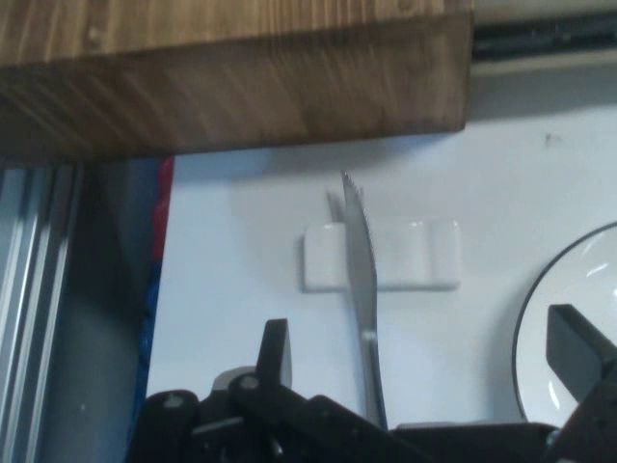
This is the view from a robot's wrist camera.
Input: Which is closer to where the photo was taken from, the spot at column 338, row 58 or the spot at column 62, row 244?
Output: spot at column 338, row 58
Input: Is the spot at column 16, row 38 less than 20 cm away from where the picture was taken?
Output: no
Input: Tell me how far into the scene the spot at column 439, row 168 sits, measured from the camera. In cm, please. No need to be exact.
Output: 41
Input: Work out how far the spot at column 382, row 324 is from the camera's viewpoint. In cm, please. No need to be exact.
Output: 39
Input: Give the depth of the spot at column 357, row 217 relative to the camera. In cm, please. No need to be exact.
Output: 39
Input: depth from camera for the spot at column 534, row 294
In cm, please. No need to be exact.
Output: 35
